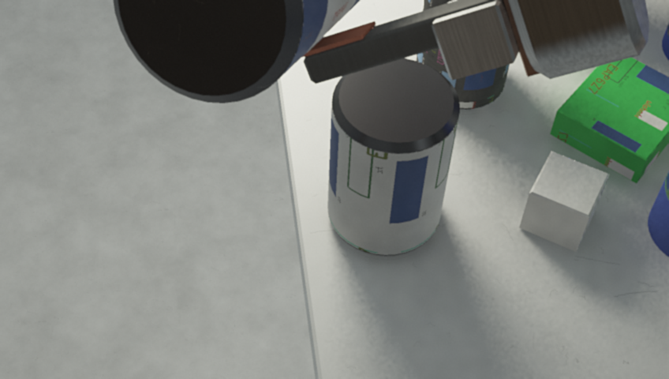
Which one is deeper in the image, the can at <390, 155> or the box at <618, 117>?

The box.

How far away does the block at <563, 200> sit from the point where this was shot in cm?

63 centimeters.

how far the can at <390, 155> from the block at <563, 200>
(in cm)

13 centimeters.

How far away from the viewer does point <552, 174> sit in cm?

64 centimeters.

